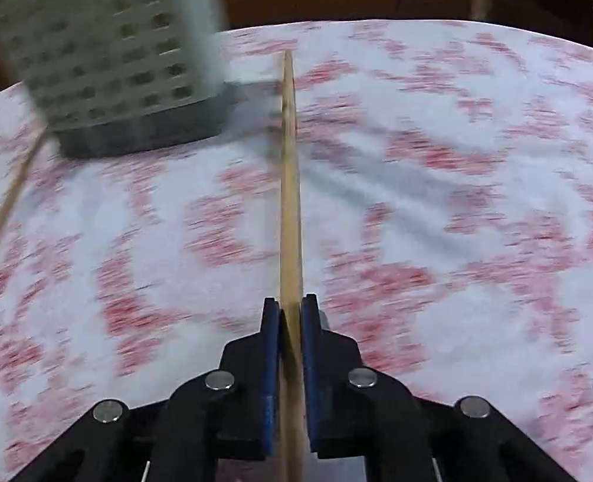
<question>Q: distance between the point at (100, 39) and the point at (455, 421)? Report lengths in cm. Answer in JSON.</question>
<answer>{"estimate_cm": 20.1}</answer>
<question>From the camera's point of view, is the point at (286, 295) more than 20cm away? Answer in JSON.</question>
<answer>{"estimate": false}</answer>
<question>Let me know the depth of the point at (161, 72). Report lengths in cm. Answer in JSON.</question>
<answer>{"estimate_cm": 16.3}</answer>
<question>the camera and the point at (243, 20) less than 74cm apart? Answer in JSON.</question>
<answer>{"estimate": false}</answer>
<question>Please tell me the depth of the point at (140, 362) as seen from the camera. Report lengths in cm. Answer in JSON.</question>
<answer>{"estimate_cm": 12.5}</answer>
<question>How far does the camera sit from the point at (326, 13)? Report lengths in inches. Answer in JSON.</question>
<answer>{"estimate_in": 45.7}</answer>
